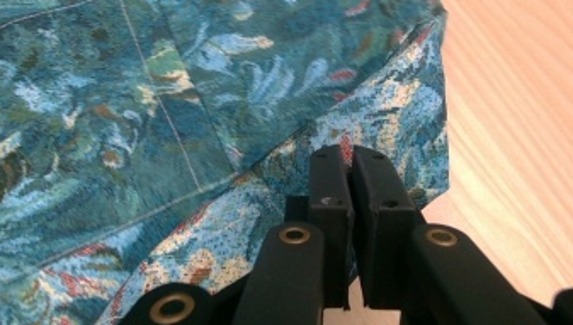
From this vantage point, how far off is the point at (538,164)? (Unit: centimeters) Answer in JSON.
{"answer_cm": 18.2}
Estimate the camera's range to the point at (182,147). (Unit: centimeters) Answer in JSON.
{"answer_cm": 16.1}
What distance is the point at (398,135) from the camera at? (Unit: centimeters) Answer in JSON.
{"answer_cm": 15.6}
How much distance separates the camera from the point at (158,38)? (Unit: centimeters) Answer in JSON.
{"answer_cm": 16.8}
